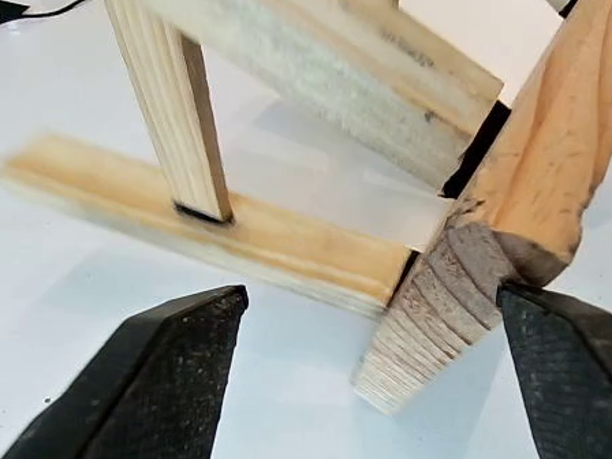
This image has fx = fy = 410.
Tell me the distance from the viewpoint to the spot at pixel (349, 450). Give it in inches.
6.6in.
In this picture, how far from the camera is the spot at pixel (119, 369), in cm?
6.4cm.
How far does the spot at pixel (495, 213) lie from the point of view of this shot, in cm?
8.1cm.
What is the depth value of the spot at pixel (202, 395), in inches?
3.2in.
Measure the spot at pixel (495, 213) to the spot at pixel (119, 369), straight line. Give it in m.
0.072m.
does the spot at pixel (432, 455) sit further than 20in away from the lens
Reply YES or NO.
NO.
